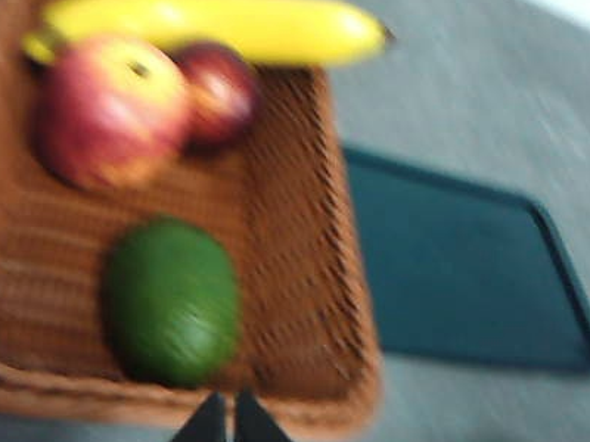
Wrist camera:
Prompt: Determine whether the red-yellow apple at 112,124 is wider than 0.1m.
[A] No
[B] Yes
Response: [A]

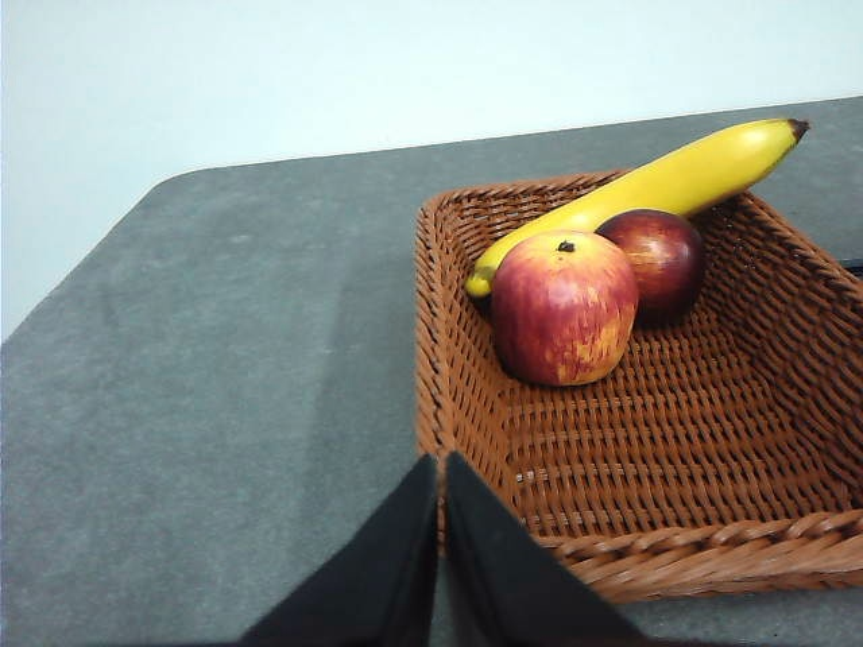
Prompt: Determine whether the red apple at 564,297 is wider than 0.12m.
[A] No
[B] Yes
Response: [A]

